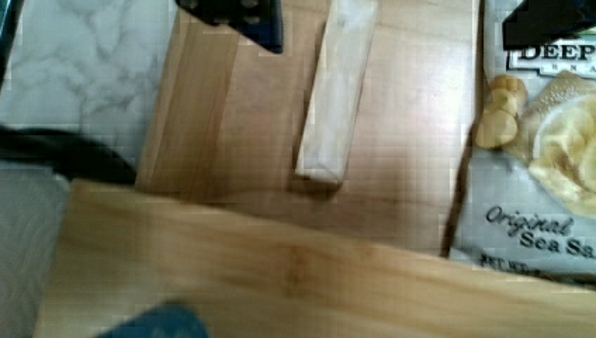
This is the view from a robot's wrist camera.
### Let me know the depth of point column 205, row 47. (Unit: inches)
10.2 inches.

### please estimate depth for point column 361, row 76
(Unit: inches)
10.7 inches.

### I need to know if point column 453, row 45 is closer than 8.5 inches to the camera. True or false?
False.

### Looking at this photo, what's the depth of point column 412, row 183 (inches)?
11.4 inches.

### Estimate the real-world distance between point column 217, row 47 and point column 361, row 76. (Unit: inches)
3.7 inches.

